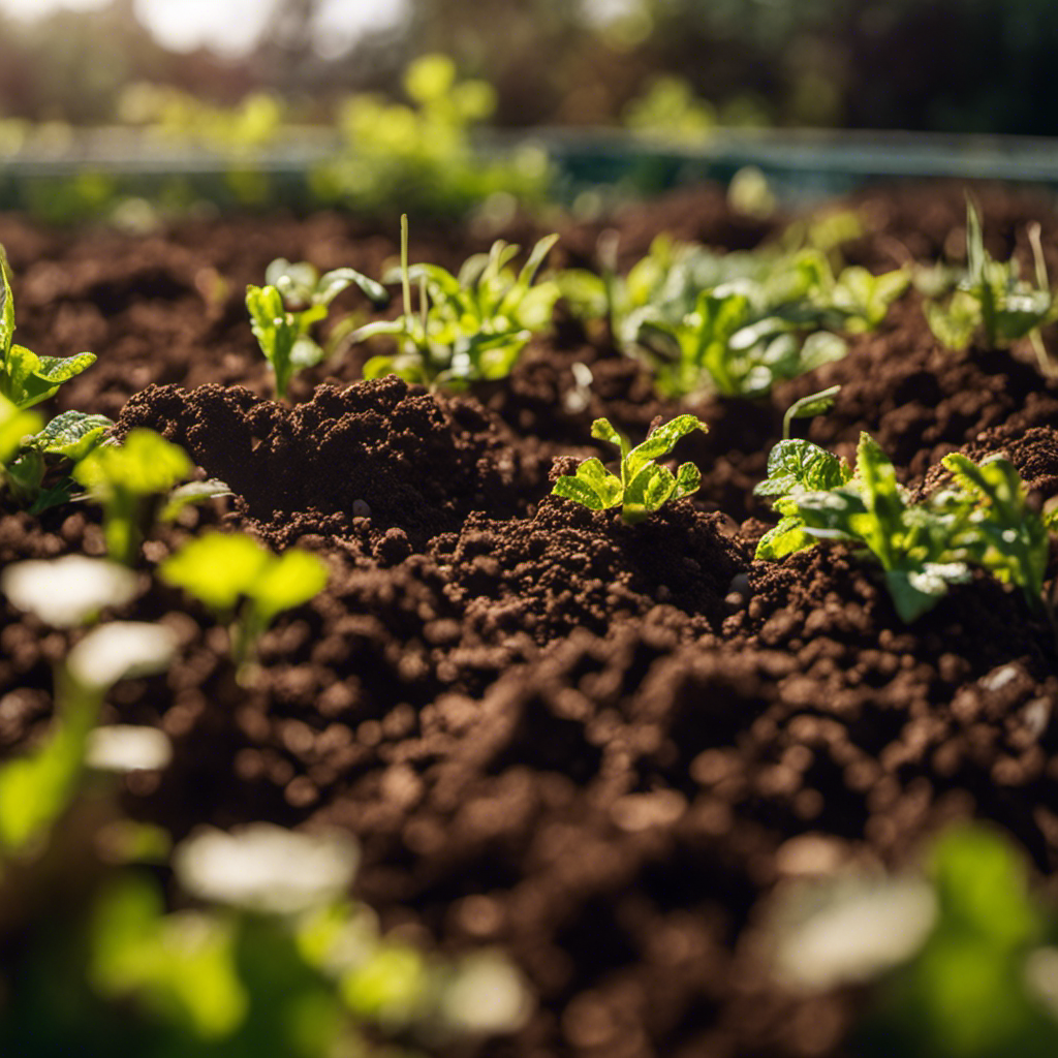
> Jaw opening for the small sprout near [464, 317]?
Best guess: 8.6 centimetres.
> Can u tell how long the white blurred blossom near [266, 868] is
Best guess, 4.3 centimetres.
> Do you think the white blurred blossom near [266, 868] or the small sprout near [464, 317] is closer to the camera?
Going with the white blurred blossom.
